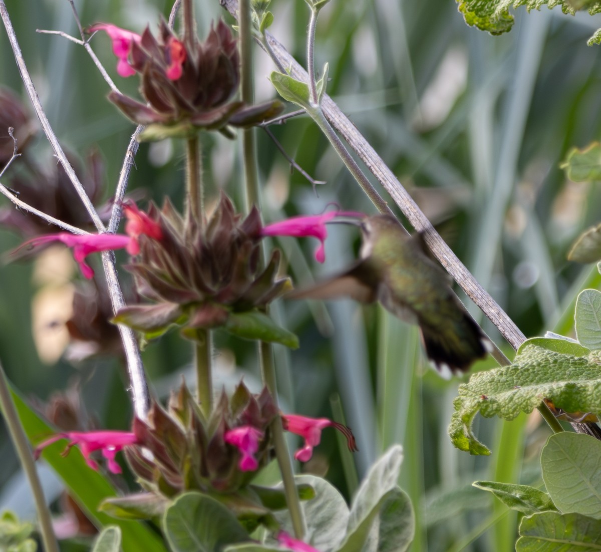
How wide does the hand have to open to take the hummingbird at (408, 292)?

To grasp the hummingbird at (408, 292), the gripper must open about 3.0 centimeters.

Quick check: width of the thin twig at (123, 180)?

A grasp on the thin twig at (123, 180) requires a jaw opening of about 0.4 centimeters.

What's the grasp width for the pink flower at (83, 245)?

To fit around the pink flower at (83, 245), the fingers should spread 1.5 centimeters.

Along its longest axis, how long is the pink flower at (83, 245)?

The physical length of the pink flower at (83, 245) comes to roughly 4.3 centimeters.

